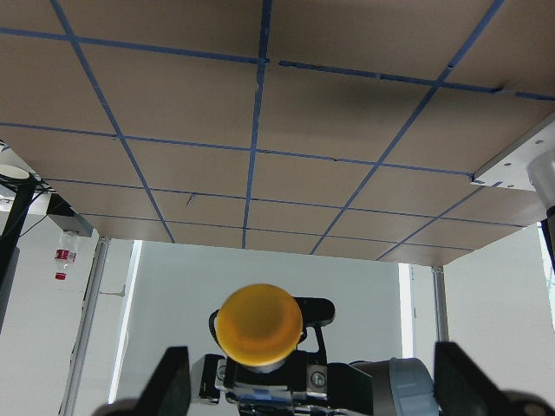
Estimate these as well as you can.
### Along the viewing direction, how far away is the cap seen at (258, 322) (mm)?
~183 millimeters

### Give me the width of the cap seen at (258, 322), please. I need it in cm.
~4.0 centimeters

